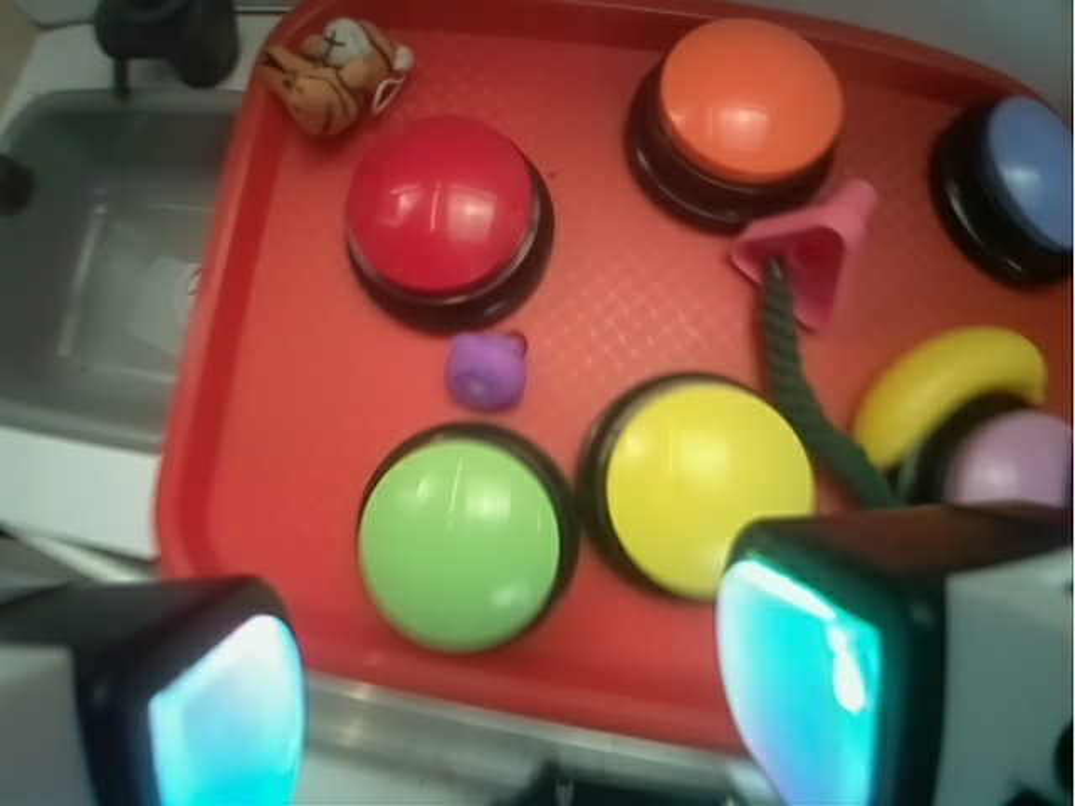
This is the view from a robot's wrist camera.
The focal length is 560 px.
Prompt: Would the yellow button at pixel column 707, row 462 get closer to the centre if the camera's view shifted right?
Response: Yes

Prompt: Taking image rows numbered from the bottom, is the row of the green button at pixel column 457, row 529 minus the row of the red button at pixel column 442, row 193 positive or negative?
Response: Negative

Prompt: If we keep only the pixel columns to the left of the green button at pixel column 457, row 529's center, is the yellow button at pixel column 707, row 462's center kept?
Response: No

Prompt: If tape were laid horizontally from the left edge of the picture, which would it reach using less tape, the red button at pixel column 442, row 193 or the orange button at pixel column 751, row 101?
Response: The red button

